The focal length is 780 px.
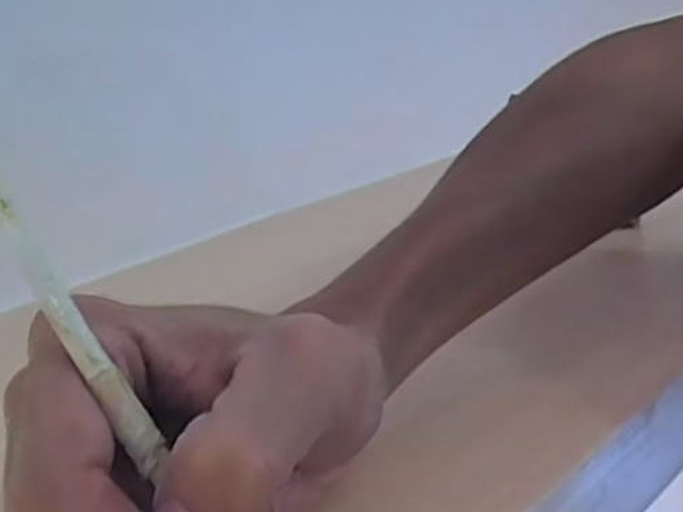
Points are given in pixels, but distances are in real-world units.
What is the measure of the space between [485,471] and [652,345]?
0.351 feet

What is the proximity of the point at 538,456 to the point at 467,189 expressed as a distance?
88 mm

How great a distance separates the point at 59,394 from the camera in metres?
0.153

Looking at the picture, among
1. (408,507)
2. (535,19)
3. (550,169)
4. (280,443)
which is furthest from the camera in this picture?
(535,19)

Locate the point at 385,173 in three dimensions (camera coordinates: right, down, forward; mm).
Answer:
(35, -64, 618)

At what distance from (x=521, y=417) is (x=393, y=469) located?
0.050 meters

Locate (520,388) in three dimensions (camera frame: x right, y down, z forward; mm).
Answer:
(63, 47, 276)

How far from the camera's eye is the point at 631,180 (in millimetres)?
309

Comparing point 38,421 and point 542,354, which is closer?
point 38,421

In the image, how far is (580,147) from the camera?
289 millimetres

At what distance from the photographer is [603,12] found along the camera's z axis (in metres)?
1.246

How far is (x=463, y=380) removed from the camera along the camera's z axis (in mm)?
280

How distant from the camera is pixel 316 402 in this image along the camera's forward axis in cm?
14.9

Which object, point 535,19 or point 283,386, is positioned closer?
point 283,386

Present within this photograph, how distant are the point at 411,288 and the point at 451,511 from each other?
6.6 centimetres

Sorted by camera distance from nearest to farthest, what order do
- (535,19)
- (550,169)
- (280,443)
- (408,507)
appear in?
(280,443) → (408,507) → (550,169) → (535,19)

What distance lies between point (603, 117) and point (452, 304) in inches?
4.00

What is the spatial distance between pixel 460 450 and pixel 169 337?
0.112 meters

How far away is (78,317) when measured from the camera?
157mm

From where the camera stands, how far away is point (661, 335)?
0.307 metres

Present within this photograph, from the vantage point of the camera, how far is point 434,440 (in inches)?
9.78

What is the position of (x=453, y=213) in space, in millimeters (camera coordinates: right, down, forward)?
(36, -14, 254)

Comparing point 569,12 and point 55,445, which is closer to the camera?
point 55,445
